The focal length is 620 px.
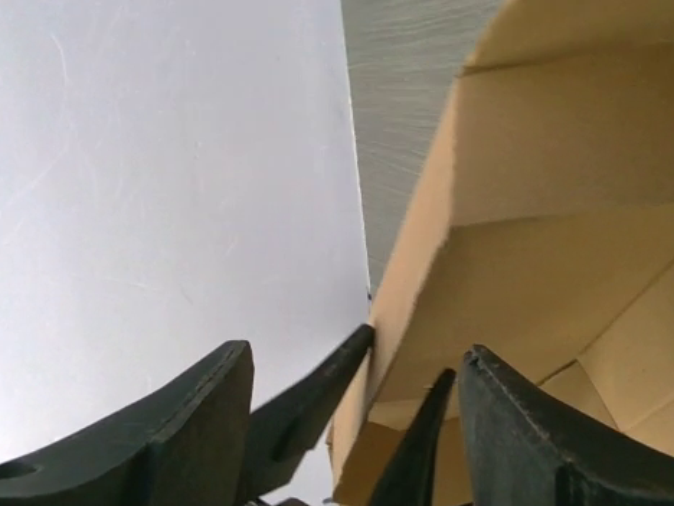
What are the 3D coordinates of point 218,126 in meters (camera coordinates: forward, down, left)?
(0.767, -0.153, 0.142)

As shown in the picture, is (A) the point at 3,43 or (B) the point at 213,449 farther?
(A) the point at 3,43

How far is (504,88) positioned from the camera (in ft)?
0.566

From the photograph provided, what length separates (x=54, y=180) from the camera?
715mm

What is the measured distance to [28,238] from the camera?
2.355 ft

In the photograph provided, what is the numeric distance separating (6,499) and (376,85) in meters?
0.638

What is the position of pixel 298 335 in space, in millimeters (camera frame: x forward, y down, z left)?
(867, 115, 52)

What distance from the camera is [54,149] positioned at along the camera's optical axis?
0.708 metres

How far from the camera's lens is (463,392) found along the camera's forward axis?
5.47 inches

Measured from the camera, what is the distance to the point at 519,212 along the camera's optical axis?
154 millimetres

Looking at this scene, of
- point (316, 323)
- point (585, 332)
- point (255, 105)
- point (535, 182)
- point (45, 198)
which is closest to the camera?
point (535, 182)

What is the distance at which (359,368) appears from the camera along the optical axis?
26.6 centimetres

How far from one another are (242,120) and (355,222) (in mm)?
204

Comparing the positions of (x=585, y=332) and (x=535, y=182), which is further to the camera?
(x=585, y=332)

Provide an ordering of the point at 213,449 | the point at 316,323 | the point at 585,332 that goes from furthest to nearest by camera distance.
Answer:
the point at 316,323 → the point at 585,332 → the point at 213,449

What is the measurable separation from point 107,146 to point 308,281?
30.5 centimetres

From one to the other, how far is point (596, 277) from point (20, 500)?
30.6 centimetres

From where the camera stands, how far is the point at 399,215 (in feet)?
2.193

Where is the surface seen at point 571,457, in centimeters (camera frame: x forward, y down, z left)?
(7.5, 2.5, -2.9)

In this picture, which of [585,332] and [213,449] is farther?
[585,332]

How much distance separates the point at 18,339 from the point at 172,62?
36.8cm

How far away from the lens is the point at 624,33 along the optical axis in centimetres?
16.9

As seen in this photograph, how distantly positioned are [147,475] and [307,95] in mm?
755
